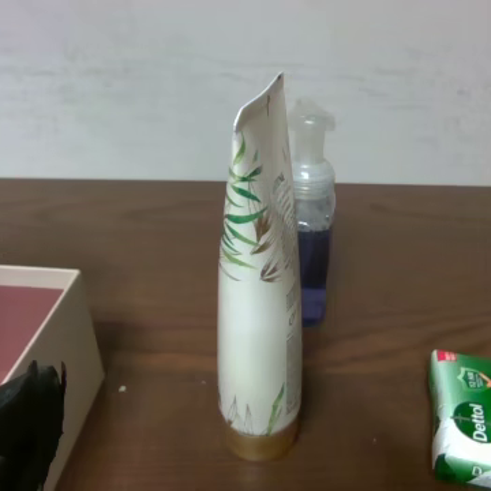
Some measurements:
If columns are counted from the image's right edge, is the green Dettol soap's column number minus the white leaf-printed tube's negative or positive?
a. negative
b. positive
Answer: a
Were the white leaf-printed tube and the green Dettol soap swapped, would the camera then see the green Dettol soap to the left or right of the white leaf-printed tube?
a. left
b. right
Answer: a
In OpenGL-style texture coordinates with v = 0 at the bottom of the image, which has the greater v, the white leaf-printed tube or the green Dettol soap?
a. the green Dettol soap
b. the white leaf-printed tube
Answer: b
